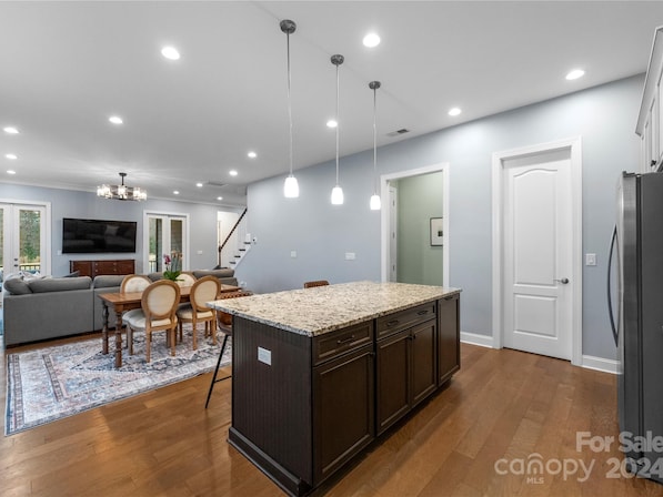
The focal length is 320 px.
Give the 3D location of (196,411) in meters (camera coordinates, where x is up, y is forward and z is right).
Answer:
(-1.30, 2.55, -1.08)

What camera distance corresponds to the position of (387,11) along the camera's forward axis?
7.18ft

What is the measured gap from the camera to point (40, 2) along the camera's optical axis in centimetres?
211

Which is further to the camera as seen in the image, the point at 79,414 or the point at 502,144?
the point at 502,144

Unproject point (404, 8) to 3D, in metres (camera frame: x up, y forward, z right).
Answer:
(1.65, 2.16, 0.50)

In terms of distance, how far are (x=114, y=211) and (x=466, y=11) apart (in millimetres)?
9698

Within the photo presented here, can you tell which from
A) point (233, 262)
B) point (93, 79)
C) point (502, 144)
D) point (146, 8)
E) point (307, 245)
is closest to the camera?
point (146, 8)

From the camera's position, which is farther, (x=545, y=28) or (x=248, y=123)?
(x=248, y=123)

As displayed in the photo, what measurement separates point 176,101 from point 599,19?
12.7 ft

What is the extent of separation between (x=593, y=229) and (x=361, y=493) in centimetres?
329

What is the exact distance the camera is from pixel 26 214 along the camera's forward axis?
7612 millimetres

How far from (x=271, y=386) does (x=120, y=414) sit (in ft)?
5.12

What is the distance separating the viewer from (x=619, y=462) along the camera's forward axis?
6.14ft

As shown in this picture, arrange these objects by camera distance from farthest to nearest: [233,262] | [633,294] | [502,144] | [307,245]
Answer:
[233,262], [307,245], [502,144], [633,294]

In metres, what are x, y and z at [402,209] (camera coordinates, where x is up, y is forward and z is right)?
(0.73, 5.82, 1.31)

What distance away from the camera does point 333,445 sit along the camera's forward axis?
5.63 ft

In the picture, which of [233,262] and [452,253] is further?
[233,262]

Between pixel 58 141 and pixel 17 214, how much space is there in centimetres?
429

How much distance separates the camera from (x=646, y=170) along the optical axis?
244 cm

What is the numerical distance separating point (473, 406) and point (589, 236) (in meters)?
2.16

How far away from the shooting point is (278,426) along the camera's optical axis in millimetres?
1785

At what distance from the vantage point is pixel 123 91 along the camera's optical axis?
3297 mm

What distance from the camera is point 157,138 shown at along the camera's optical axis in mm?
4701
